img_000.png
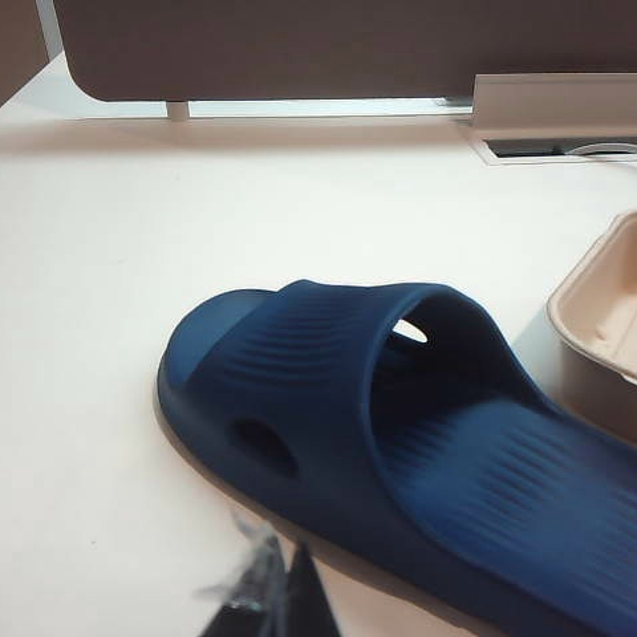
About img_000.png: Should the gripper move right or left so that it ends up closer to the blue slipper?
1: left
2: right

2

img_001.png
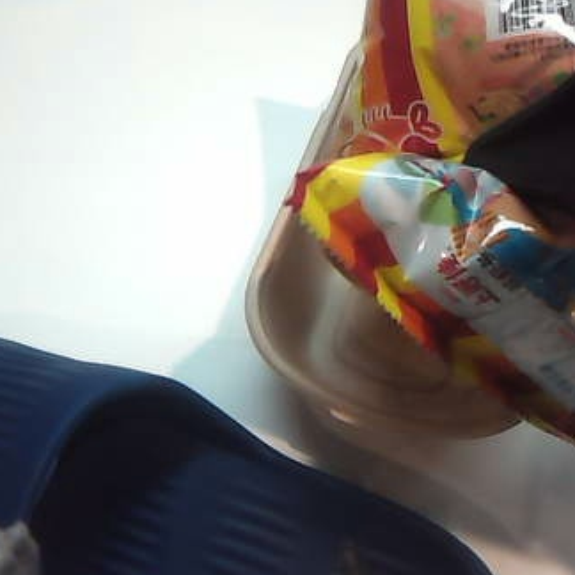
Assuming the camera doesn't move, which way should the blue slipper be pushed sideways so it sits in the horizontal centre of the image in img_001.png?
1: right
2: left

1

